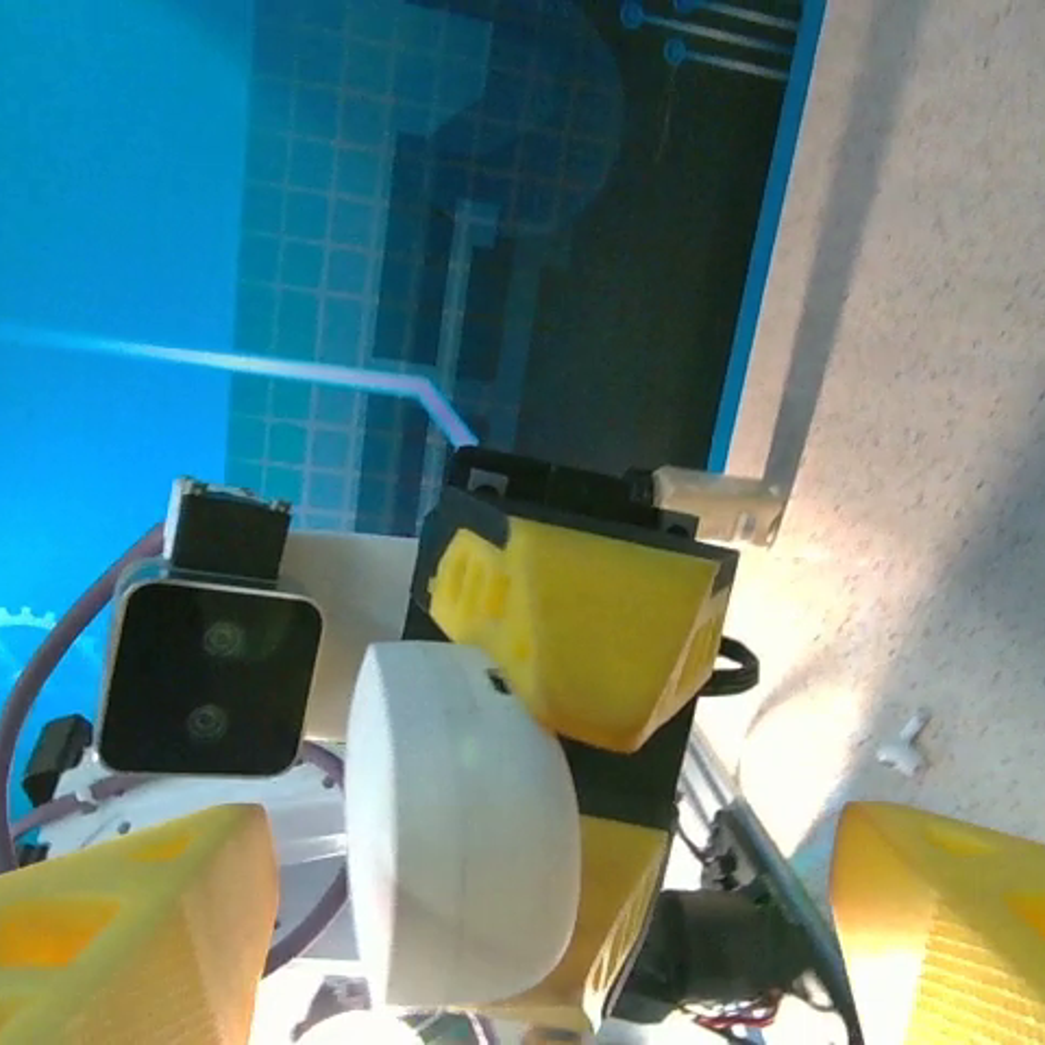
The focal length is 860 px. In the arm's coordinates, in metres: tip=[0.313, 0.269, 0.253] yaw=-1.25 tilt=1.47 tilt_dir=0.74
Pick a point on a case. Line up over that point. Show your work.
Case: pixel (464, 847)
Going straight down, the gripper lands: right of the image
Error right in the image ≈ -0.009 m
Error up in the image ≈ 0.002 m
Image right, in the arm's axes = (cos(yaw), sin(yaw)) = (cos(-1.25), sin(-1.25)) = (0.315, -0.949)
Image up, in the arm's axes = (-sin(yaw), cos(yaw)) = (0.949, 0.315)
Move = error right × image right + error up × image up = -0.009 × (0.315, -0.949) + 0.002 × (0.949, 0.315) = (-0.001, 0.009) m
Target = tip + move = (0.313, 0.269) + (-0.001, 0.009) = (0.312, 0.278) m
Length of the move = √((-0.001)² + 0.009²) = 0.009 m
Lined up already (within 0.02 m)? 0.009 < 0.02, so yes
